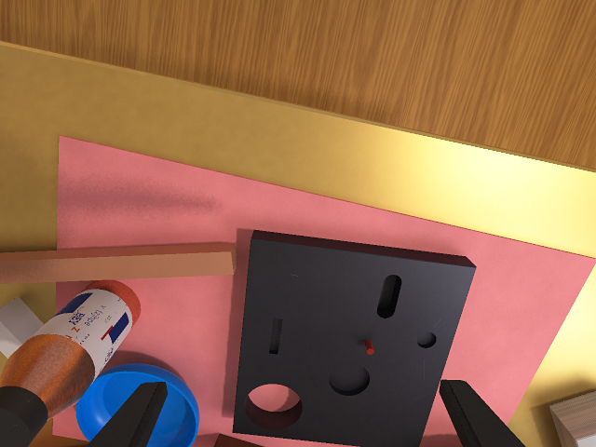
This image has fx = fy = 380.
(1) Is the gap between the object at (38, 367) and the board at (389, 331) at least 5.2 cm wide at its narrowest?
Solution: Yes
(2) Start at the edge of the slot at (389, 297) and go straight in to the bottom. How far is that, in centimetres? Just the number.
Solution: 1.3
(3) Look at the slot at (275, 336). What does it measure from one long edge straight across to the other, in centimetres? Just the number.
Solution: 0.6
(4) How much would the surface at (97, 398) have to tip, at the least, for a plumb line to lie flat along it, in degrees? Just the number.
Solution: 50
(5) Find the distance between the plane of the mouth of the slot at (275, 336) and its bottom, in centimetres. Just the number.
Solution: 0.4
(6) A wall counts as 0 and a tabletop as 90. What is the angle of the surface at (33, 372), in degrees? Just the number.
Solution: 22
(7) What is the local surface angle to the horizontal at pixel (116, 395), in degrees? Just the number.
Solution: 0
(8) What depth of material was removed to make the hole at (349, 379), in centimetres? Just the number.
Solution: 0.5
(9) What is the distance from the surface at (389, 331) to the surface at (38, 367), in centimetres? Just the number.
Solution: 21.2
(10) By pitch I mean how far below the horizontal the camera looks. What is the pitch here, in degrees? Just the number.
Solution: 71
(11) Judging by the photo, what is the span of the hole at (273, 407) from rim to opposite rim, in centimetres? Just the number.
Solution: 4.5
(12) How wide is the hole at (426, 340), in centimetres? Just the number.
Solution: 1.4
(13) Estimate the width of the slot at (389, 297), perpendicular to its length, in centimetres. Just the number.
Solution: 1.2
